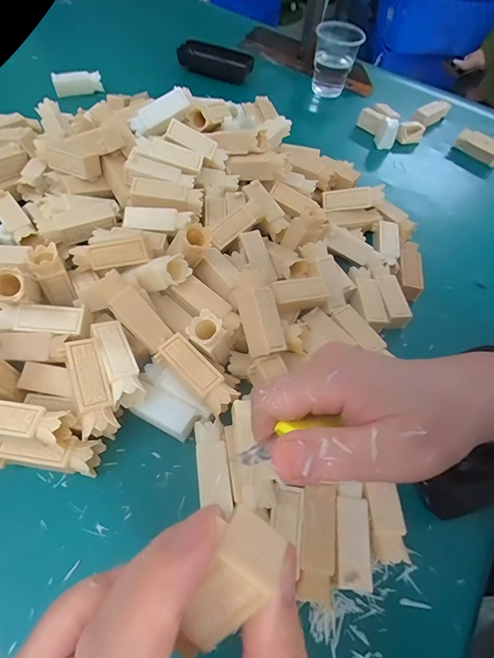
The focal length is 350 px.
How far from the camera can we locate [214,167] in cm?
34.3

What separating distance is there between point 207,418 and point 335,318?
134 mm

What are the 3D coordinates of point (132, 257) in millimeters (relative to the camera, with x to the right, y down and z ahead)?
(-90, -56, 278)

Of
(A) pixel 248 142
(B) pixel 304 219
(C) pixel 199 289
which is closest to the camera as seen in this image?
(C) pixel 199 289

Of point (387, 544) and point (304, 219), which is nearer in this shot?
point (387, 544)

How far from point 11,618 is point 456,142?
0.640m

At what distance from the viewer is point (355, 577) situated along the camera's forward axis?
195 mm

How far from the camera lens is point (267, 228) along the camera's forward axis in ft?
1.084

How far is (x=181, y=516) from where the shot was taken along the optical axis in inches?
8.83

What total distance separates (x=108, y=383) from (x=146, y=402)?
0.093ft

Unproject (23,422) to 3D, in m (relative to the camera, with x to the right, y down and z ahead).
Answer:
(-0.132, 0.056, 0.209)

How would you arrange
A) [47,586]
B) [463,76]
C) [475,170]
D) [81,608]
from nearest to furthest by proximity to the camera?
[81,608], [47,586], [475,170], [463,76]

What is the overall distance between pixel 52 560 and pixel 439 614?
227 millimetres

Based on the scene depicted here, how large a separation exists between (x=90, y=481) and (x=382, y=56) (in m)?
2.252

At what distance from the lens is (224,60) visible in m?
0.519

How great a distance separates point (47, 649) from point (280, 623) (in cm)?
6.8

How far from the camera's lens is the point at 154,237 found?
0.980ft

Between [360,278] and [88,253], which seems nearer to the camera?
[88,253]

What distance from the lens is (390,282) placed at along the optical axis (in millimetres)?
319

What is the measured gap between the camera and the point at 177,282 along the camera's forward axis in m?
0.261

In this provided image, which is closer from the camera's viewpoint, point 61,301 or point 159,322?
point 159,322

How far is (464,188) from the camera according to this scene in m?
0.455

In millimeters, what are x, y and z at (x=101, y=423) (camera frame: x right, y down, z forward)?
(-89, 58, 215)
